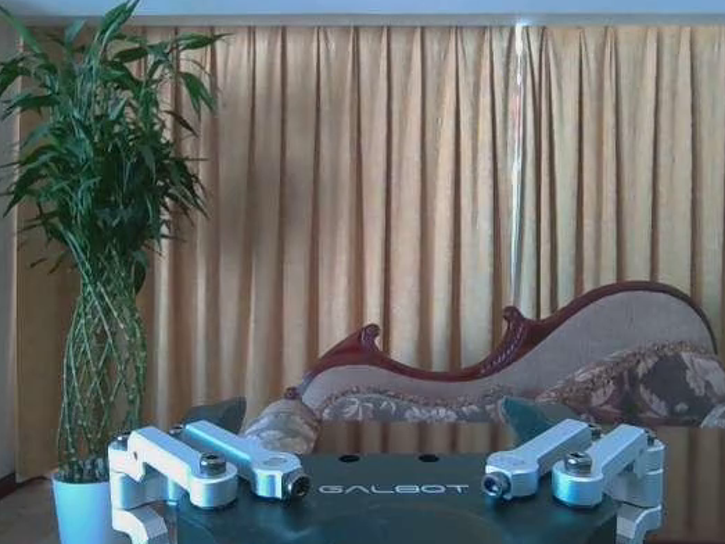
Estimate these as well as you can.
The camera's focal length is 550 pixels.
Input: Which is the closer of the two, the spot at pixel (x=513, y=210) or the spot at pixel (x=578, y=387)? Reply in plain English.
Output: Looking at the spot at pixel (x=513, y=210) and the spot at pixel (x=578, y=387), the camera sits closer to the spot at pixel (x=578, y=387).
Input: In this photo, does the spot at pixel (x=438, y=104) lie less than 2 m from the point the shot was taken from?
Output: no
Input: Give the depth of the spot at pixel (x=243, y=106) relative to the camera. Reply in plain English.
Output: The distance between the camera and the spot at pixel (x=243, y=106) comes out to 2.77 m.
Input: Less than 1 m between the lens and the spot at pixel (x=76, y=523)?
Output: no
Input: What depth does the camera see the spot at pixel (x=478, y=390) at? Reply in plain English.
Output: The range from the camera to the spot at pixel (x=478, y=390) is 2.09 m.
Input: Compute the depth of the spot at pixel (x=89, y=56) in camera coordinates. Reply in plain English.
Output: The spot at pixel (x=89, y=56) lies at roughly 1.97 m from the camera.
Input: Distance, the spot at pixel (x=478, y=390) to the spot at pixel (x=89, y=56)? Reply in plain English.
Output: The straight-line distance between the spot at pixel (x=478, y=390) and the spot at pixel (x=89, y=56) is 1.91 m.
